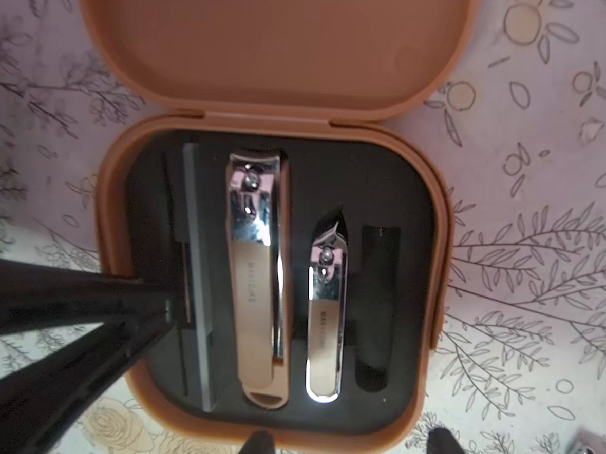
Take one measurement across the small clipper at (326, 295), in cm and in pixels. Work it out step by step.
Real span ≈ 6.5 cm
Edge pixels: (321, 402), (330, 214)
Apparent span = √((330 - 321)² + (402 - 214)²) = 188 px
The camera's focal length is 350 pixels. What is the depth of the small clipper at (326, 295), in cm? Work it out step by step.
Depth = focal length × real span / apparent span = 350 × 6.5 / 188 = 12.1 cm
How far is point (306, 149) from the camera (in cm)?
10.5
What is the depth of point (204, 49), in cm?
10.0
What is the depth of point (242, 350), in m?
0.12
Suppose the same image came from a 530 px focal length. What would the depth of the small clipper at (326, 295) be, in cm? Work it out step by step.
Depth = focal length × real span / apparent span = 530 × 6.5 / 188 = 18.3 cm
